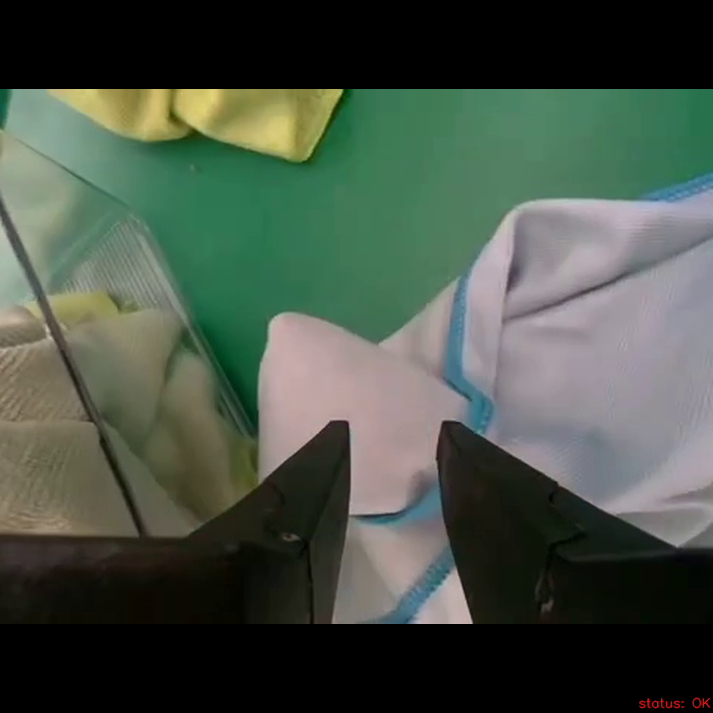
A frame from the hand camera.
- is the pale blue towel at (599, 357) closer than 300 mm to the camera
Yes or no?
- yes
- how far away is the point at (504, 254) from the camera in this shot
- around 177 mm
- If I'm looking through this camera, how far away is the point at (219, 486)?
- around 184 mm
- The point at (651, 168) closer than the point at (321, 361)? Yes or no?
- no
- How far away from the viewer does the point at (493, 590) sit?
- around 73 mm
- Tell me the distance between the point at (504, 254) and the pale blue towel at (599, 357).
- around 48 mm
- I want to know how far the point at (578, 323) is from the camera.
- around 172 mm
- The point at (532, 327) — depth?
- around 180 mm
